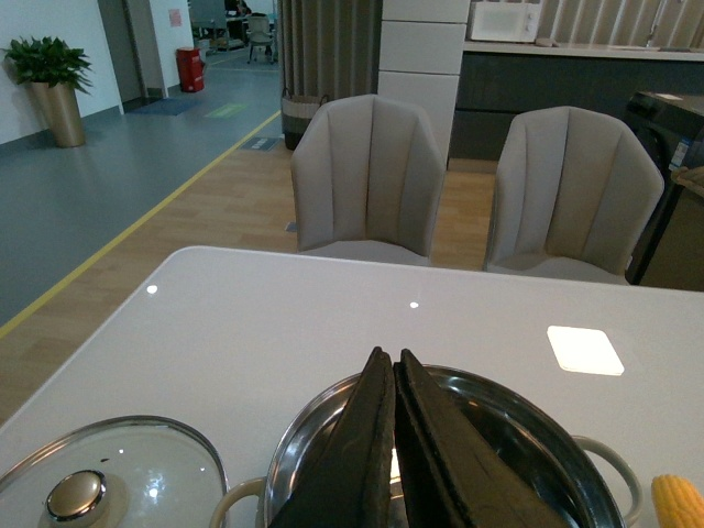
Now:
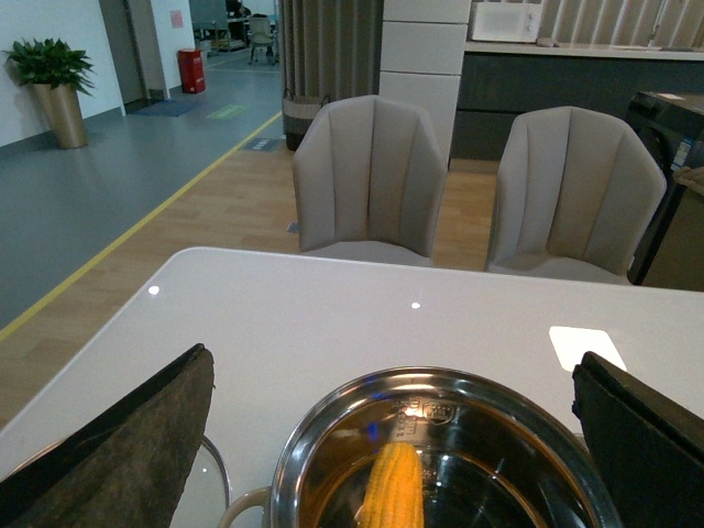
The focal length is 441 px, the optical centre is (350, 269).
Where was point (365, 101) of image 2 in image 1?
[364, 101]
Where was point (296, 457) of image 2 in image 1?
[291, 452]
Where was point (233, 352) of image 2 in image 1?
[231, 351]
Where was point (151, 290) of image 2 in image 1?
[149, 290]
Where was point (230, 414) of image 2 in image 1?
[227, 412]
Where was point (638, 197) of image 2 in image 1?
[636, 197]
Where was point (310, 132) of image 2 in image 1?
[309, 131]
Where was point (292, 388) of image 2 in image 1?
[289, 387]
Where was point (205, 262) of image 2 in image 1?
[203, 261]
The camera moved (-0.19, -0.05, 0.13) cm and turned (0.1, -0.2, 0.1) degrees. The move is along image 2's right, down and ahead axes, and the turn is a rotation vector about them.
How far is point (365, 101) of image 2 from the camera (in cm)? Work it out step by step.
Same point in image 1: (364, 101)
Lens distortion: small
Corrected for the turn = (364, 101) rotated by (-0.1, 0.2, -0.1) degrees = (365, 102)
Disparity in y = 102 - 101 = 1 px, too small to triangulate
Estimated depth ≈ 131.2 cm
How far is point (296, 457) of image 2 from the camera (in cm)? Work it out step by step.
Same point in image 1: (291, 452)
Lens distortion: small
Corrected for the turn = (291, 452) rotated by (-0.1, 0.2, -0.1) degrees = (293, 453)
Disparity in y = 453 - 457 = -4 px, too small to triangulate
Estimated depth ≈ 31.9 cm
